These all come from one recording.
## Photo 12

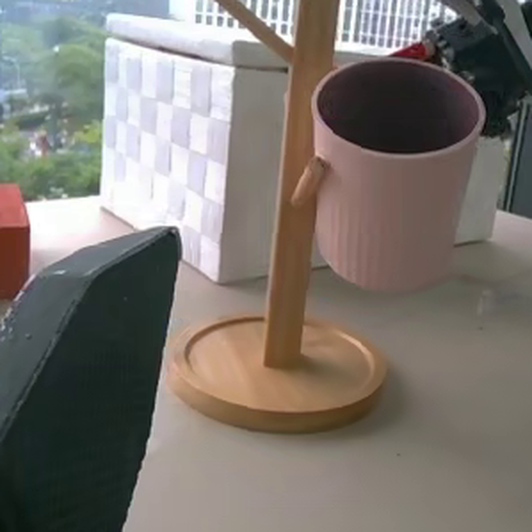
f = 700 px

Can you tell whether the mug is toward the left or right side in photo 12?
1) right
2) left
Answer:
1
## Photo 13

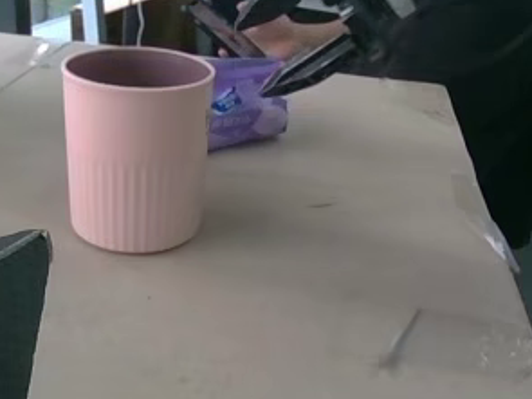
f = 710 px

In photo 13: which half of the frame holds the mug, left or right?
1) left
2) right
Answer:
1
